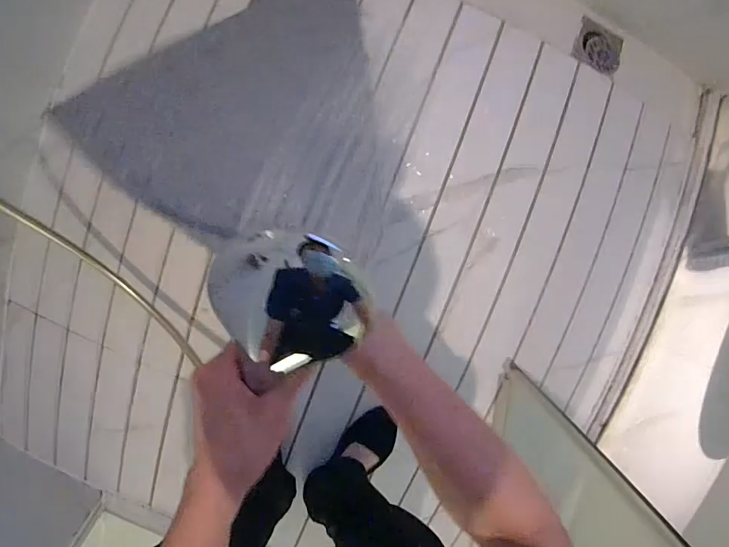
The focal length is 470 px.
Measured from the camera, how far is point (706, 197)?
2.545ft

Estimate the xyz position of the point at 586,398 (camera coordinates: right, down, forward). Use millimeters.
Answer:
(451, 255, 845)

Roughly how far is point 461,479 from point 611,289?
2.186ft

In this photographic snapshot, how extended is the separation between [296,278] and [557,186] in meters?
0.629

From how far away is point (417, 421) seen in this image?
322mm

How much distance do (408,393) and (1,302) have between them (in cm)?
87.9

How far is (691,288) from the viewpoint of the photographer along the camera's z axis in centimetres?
81.7

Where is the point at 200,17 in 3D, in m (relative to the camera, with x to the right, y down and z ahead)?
(-0.285, -0.441, 0.680)

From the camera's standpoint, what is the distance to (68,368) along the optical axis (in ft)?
2.529

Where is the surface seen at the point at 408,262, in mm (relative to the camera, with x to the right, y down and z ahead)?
(74, -18, 776)

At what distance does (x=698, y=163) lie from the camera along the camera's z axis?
30.52 inches

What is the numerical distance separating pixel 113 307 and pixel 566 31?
0.989 m

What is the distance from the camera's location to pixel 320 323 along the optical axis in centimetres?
30.8

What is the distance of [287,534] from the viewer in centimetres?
87.1

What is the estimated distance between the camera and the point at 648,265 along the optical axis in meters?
0.816

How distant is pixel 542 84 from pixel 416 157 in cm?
28.0

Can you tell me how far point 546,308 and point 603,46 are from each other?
539mm

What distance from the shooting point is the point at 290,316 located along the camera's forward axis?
12.33 inches
